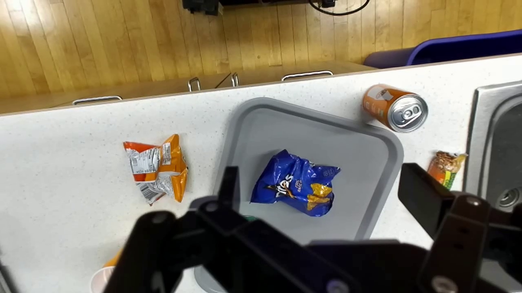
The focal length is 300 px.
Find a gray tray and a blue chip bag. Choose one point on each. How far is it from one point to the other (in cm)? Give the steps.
Gray tray: at (274, 125), depth ≈ 50.9 cm
Blue chip bag: at (294, 182), depth ≈ 50.0 cm
Offset across the image ≈ 10.2 cm
Depth offset = 50.9 - 50.0 = 0.9 cm
Distance = √(offset across the image² + depth offset²) = √(10.2² + 0.9²) = 10.2 cm
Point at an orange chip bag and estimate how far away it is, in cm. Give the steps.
Location: (160, 170)
Edges: (133, 177), (185, 163)
Size in pixels = √((185 - 133)² + (177 - 163)²) = 54 px
Real size ≈ 8.6 cm
Distance from the camera = focal length × real size / size in pixels = 300 × 8.6 / 54 = 47.8 cm
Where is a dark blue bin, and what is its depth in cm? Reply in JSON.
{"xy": [465, 47], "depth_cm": 99.4}
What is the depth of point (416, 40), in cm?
138.8
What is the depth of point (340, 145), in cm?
52.0
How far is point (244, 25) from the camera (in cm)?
131.2
